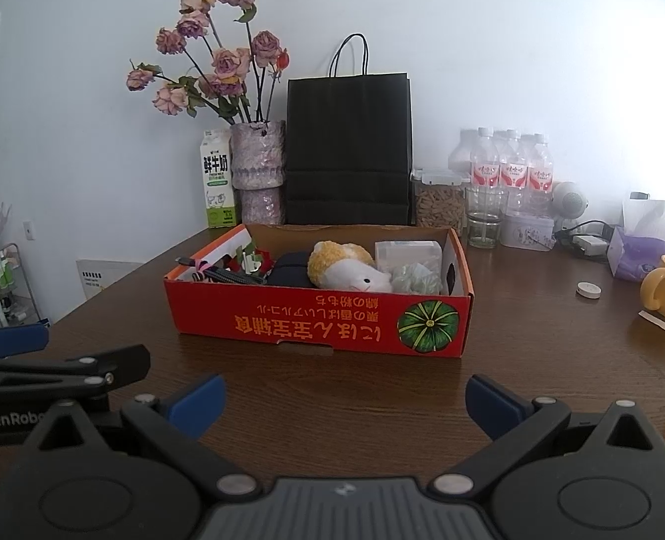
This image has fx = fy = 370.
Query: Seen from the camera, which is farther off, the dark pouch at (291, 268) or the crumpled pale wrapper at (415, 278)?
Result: the dark pouch
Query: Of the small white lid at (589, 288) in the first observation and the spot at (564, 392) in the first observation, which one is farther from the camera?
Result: the small white lid at (589, 288) in the first observation
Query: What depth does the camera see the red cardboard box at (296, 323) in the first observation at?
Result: 0.372 meters
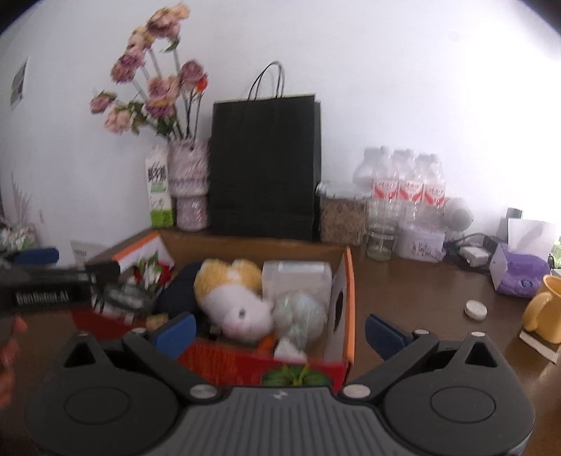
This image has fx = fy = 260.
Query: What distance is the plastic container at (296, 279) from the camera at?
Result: 0.312 meters
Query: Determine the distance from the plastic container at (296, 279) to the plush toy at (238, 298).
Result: 0.075 meters
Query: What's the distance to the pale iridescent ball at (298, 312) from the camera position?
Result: 0.270 meters
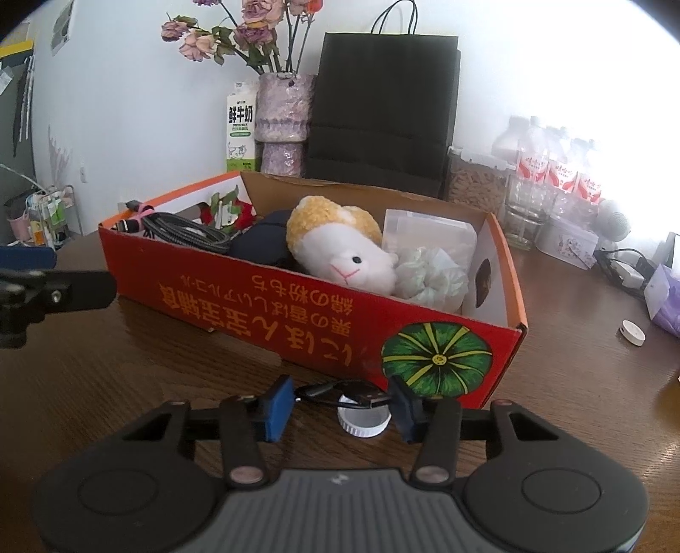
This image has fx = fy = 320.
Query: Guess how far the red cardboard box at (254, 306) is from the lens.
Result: 0.186 meters
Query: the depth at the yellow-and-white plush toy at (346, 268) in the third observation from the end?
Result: 0.430 meters
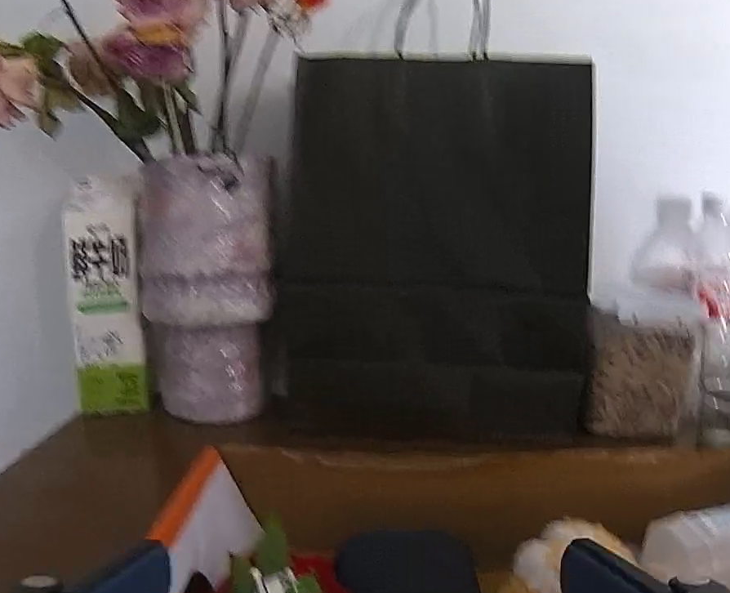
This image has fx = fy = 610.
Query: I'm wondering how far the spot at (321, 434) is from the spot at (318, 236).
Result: 0.174 meters
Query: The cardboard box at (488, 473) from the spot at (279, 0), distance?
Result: 0.370 meters
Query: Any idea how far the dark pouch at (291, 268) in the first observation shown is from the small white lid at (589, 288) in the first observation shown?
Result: 0.451 meters
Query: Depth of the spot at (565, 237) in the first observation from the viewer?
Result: 0.675 meters
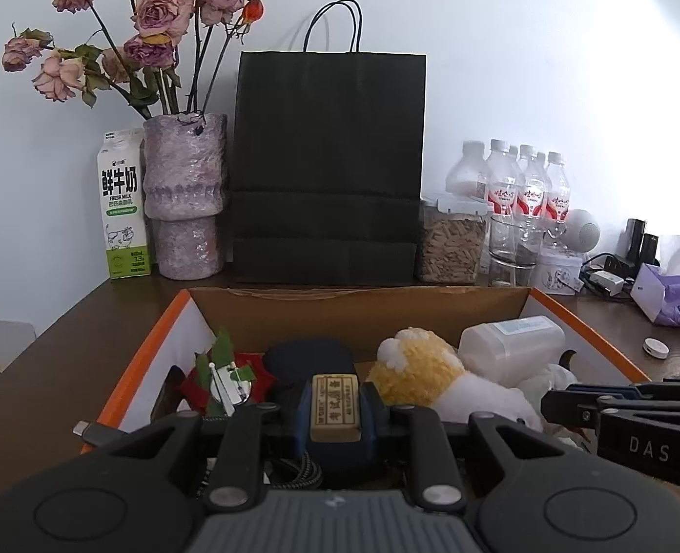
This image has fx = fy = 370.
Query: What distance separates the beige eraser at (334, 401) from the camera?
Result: 0.123 meters
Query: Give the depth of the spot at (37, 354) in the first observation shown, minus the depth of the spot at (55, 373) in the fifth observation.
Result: 0.101 meters
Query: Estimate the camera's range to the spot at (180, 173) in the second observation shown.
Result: 0.603 meters
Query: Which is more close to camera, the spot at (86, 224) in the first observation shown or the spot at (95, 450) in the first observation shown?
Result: the spot at (95, 450) in the first observation shown
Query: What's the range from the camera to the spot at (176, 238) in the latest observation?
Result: 0.494 meters
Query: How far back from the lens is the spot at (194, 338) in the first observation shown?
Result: 0.411 meters
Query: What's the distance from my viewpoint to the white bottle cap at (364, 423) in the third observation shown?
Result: 0.163 meters
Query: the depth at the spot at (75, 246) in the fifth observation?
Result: 0.591 meters
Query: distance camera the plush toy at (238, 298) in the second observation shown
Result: 0.278 meters
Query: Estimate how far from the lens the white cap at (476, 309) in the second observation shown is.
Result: 0.320 meters
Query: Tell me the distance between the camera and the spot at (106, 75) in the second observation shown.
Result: 0.658 meters
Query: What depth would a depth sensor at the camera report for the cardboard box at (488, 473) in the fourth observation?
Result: 0.314 meters
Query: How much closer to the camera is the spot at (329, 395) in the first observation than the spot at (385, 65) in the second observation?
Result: 0.161 meters
